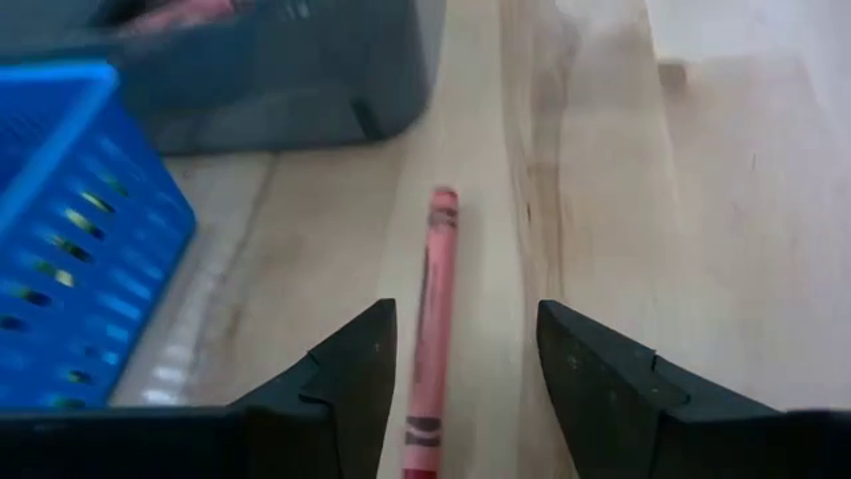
**Please state where the red crayon is relative to the camera as three numbers (x, y, z) in meters, using axes x right, y down, z forward.**
(-0.001, 0.044, 0.102)

